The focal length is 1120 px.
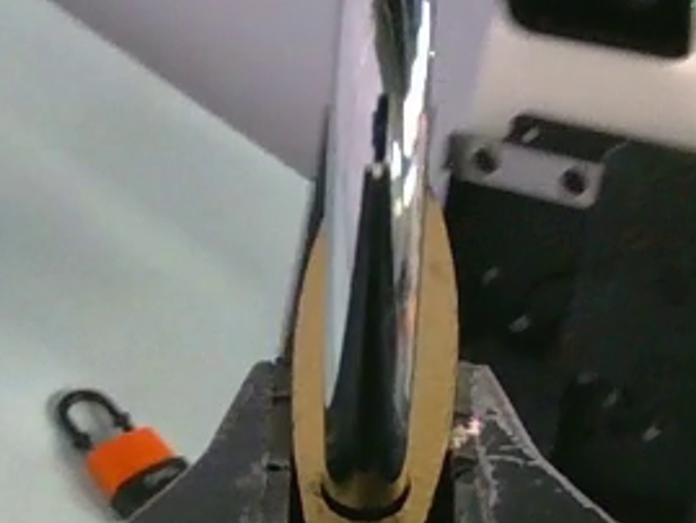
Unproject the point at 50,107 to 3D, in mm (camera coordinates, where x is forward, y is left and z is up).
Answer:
(788, 208, 108)

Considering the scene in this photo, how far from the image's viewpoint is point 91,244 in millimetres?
712

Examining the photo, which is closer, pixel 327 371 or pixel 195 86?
pixel 327 371

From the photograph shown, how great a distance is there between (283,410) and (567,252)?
0.13 m

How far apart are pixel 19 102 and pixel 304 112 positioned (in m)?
0.23

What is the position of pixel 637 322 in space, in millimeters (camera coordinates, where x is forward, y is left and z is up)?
(218, -57, -12)

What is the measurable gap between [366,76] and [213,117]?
79.1cm

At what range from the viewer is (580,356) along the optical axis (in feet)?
0.74

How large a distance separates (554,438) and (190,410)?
1.462ft

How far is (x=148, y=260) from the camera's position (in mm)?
725

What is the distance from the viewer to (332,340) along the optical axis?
10.0cm

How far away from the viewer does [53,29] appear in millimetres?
858

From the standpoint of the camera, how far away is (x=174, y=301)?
71.0 cm

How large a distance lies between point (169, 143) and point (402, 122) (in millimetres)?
741

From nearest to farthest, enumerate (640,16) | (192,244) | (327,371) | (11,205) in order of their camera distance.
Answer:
(327,371) < (640,16) < (11,205) < (192,244)

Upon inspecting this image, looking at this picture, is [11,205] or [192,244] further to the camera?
[192,244]

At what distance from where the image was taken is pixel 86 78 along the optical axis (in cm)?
83.4

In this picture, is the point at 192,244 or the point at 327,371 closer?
the point at 327,371

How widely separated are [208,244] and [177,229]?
0.076 ft

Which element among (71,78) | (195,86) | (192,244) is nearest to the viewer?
(192,244)

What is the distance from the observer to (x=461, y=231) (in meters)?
0.25

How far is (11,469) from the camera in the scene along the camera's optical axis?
0.57m

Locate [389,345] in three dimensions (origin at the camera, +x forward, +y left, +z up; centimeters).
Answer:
(9.8, -0.4, -0.7)
